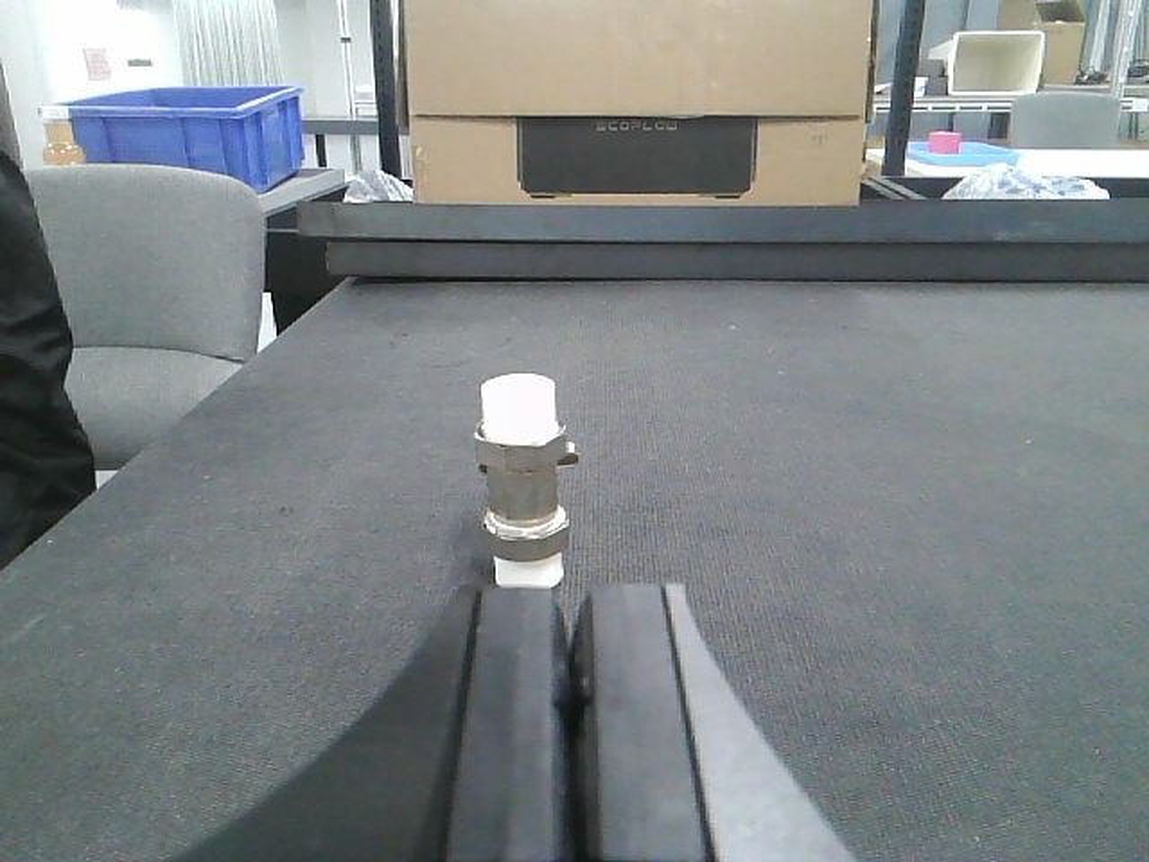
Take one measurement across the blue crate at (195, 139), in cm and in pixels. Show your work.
True span ≈ 41.8 cm
Endpoints: (77, 142), (303, 138)
Span in pixels = sqrt((303 - 77)^2 + (142 - 138)^2) = 226 px
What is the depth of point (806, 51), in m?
0.853
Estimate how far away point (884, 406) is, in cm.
59.3
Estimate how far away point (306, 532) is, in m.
0.448
